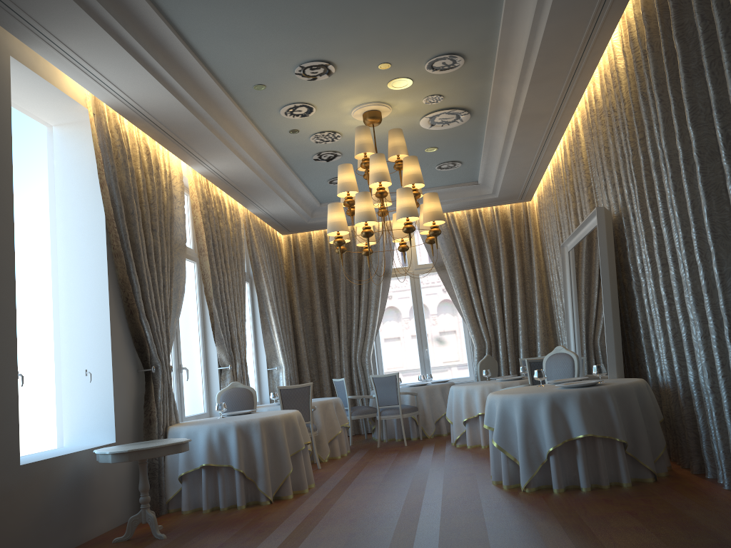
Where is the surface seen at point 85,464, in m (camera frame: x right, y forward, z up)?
(-2.45, 5.54, -1.67)

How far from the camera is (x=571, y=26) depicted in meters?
5.76

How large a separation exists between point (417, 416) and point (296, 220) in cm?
422

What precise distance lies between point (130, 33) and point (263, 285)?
6.21 metres

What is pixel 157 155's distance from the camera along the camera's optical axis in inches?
298

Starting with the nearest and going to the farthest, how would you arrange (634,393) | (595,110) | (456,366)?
(634,393) → (595,110) → (456,366)

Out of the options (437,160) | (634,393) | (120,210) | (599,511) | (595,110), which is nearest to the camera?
(599,511)

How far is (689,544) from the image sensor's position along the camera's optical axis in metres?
3.65

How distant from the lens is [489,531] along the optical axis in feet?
14.3

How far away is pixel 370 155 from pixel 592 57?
8.25 feet

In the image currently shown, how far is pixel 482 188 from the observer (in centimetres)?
1156

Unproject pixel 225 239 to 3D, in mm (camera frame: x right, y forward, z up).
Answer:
(-2078, 9376, 513)

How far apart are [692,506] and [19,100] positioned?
6661mm

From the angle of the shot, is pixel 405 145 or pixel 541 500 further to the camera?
pixel 405 145

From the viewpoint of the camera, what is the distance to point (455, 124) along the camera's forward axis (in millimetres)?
8451

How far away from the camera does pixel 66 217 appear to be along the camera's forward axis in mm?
6466

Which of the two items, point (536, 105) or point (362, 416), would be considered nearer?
point (536, 105)

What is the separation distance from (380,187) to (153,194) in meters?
2.59

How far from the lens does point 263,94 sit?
7.02 m

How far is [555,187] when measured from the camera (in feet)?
33.1

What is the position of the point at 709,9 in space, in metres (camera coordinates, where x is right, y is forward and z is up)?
(2.35, 4.31, 1.80)

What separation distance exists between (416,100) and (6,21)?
14.4 ft

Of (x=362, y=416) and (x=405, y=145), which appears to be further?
(x=362, y=416)
